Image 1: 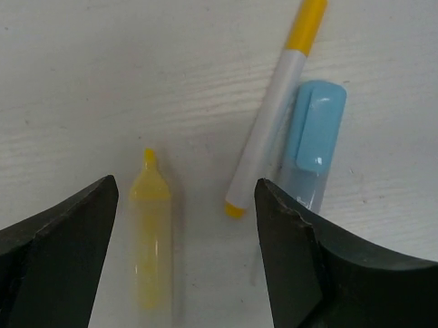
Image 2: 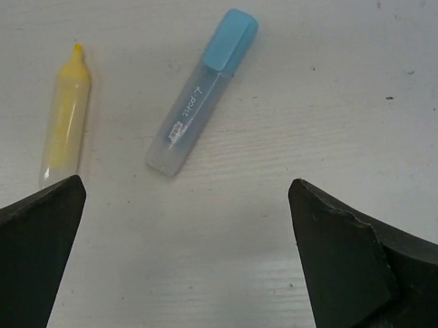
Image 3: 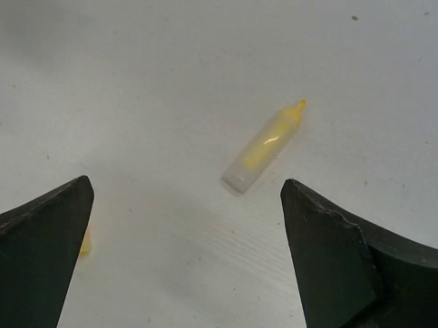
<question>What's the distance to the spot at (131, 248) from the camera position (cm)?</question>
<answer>28.8 centimeters</answer>
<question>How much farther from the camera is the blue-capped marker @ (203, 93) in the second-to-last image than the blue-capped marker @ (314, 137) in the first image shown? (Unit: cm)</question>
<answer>5.1 centimeters</answer>
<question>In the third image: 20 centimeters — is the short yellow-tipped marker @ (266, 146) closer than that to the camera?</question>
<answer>nope</answer>
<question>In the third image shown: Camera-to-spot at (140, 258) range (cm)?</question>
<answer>28.5 centimeters</answer>
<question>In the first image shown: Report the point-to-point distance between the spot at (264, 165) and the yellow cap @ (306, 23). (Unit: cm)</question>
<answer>7.6 centimeters</answer>
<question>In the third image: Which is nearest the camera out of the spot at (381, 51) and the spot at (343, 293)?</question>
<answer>the spot at (343, 293)</answer>
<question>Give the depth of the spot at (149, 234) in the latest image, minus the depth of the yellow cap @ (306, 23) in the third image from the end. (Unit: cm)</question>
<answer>11.2 centimeters</answer>
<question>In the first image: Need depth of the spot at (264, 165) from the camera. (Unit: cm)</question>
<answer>19.4 centimeters</answer>
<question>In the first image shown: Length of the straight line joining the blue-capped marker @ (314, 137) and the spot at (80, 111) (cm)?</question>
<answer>12.8 centimeters</answer>
